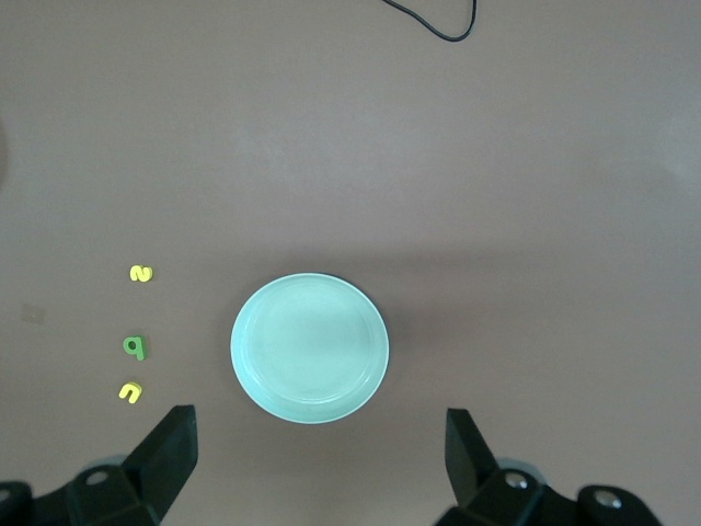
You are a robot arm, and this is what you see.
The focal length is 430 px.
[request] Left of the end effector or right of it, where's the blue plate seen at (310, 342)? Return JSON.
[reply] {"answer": "left"}
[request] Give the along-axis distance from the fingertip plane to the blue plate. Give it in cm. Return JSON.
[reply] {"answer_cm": 38.0}
